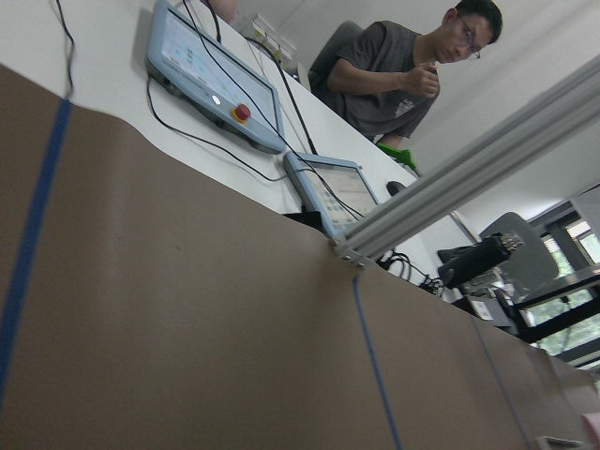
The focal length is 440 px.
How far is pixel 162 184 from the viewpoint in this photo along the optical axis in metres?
0.439

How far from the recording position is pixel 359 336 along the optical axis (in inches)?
21.78

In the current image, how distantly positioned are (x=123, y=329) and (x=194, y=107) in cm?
52.2

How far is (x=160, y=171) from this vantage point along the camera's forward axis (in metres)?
0.448

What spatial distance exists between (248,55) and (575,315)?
3.716ft

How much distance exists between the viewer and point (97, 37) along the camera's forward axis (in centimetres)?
66.4

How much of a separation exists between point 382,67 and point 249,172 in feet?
3.617

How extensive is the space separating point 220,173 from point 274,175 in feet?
0.483

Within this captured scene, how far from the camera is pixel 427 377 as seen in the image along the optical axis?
2.049 feet

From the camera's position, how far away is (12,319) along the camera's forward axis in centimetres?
27.3

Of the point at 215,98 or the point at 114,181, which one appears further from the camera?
the point at 215,98

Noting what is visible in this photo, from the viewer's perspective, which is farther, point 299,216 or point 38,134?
point 299,216

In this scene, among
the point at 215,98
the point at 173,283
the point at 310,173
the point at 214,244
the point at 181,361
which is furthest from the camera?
the point at 310,173

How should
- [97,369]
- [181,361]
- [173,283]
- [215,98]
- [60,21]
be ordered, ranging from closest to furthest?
[97,369], [181,361], [173,283], [60,21], [215,98]

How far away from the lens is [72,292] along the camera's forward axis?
12.24 inches

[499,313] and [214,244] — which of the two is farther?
[499,313]

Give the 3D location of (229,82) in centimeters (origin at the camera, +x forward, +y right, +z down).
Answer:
(84.1, -13.7, -27.9)

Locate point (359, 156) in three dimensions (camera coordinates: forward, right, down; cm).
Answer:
(127.1, 17.2, -20.9)

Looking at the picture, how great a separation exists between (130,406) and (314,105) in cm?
105.0

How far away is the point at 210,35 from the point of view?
0.955 m

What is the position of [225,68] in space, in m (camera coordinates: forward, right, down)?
(0.862, -0.148, -0.314)

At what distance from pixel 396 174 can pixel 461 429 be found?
3.134 ft

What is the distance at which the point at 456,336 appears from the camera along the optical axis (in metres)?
0.786
